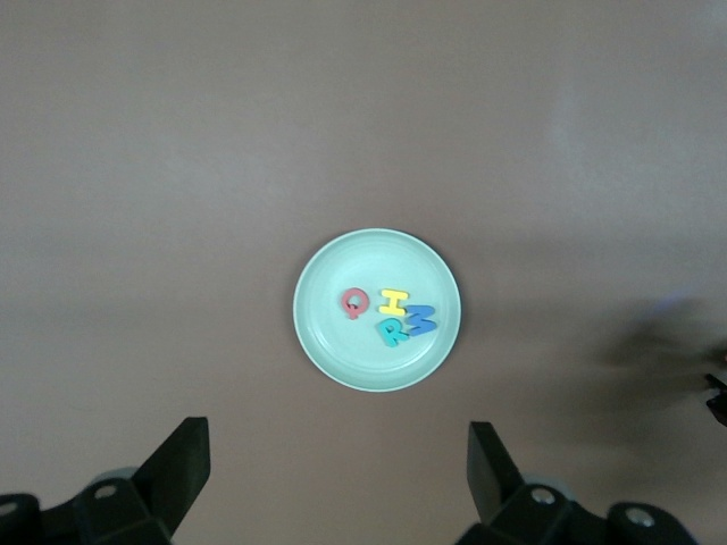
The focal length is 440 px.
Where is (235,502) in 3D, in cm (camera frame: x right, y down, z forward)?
(-18.1, 31.1, 60.3)

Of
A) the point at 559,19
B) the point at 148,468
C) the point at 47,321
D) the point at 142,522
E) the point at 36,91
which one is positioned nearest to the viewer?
the point at 142,522

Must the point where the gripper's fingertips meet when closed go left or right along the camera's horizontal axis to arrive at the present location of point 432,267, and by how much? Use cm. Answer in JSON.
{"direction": "right", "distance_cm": 8.8}

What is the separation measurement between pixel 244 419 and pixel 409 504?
0.250 m

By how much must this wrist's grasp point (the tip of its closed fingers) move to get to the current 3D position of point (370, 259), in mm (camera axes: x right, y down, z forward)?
(15, -84, 374)

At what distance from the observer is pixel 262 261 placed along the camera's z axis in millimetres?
550

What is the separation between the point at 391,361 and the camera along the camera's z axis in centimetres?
55.3

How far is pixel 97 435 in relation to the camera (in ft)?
1.951

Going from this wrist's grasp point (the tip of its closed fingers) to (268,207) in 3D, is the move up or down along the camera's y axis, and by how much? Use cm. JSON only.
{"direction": "up", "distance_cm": 14.8}

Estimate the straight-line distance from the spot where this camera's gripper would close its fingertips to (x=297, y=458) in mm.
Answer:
469

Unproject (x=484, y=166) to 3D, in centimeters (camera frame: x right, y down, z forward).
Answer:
(14.0, -13.2, 52.3)

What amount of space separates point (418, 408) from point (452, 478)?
0.110 metres

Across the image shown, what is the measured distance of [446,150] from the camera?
1.711 ft

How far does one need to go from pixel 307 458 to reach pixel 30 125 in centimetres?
54.5

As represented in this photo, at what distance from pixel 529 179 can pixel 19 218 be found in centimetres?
63.6

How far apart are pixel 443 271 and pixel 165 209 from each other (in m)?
0.351

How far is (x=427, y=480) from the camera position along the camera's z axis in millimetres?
586

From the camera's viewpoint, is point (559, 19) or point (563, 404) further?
point (563, 404)

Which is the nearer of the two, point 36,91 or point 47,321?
point 36,91

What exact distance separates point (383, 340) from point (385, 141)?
0.793 ft

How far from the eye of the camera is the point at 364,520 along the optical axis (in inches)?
23.58

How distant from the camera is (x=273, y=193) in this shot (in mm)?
537

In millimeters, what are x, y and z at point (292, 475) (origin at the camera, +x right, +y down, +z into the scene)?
(-101, 268, 593)

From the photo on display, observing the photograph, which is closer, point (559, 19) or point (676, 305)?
point (559, 19)

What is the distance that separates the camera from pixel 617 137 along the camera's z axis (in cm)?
51.2

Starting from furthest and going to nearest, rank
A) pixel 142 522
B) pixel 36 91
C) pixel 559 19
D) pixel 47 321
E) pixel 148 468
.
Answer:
pixel 47 321, pixel 36 91, pixel 559 19, pixel 148 468, pixel 142 522

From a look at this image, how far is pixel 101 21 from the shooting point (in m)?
0.515
